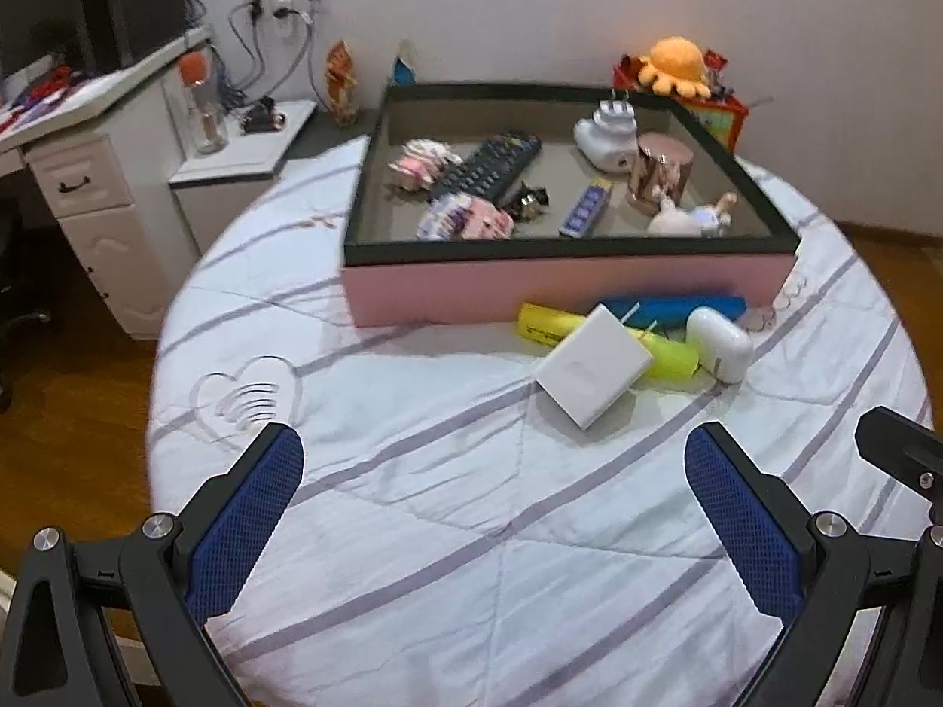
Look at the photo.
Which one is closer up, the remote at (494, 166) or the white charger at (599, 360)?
the white charger
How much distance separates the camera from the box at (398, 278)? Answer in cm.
It's about 24.4 cm away.
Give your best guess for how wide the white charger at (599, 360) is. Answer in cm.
Roughly 5.0 cm.
